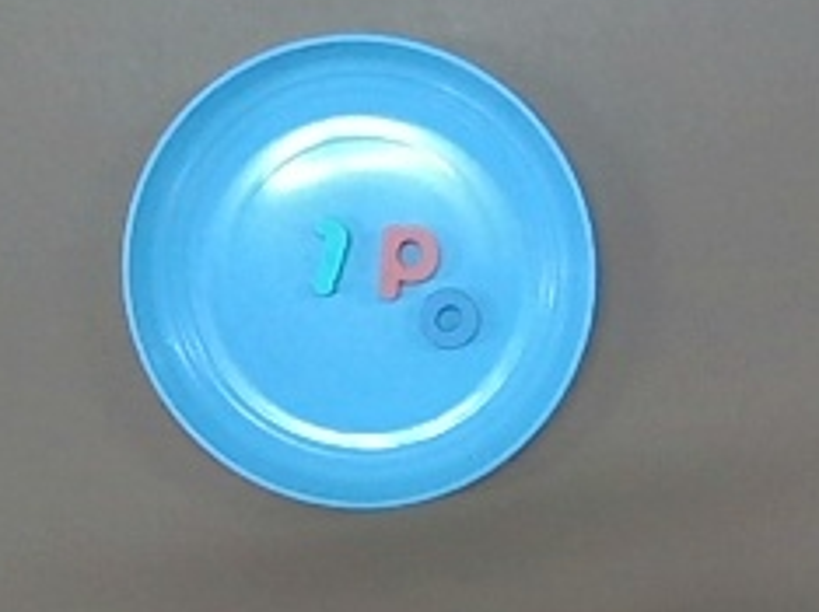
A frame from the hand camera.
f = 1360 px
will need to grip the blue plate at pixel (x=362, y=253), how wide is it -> Roughly 196 mm.
